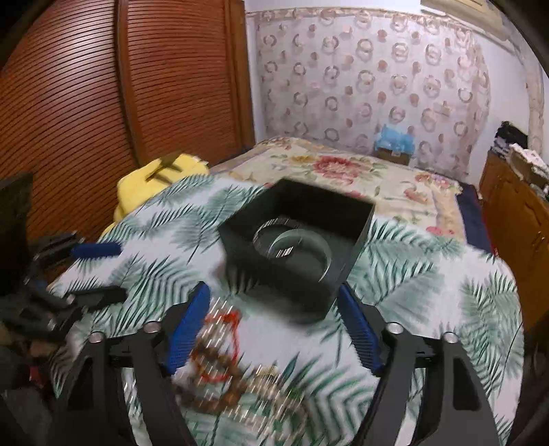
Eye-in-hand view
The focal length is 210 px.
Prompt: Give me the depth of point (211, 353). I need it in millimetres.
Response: 161 mm.

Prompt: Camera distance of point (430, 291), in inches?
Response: 7.2 in.

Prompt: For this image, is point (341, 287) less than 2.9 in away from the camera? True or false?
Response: False.

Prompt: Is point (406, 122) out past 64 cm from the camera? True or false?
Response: True.

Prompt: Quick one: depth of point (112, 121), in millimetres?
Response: 597 mm.

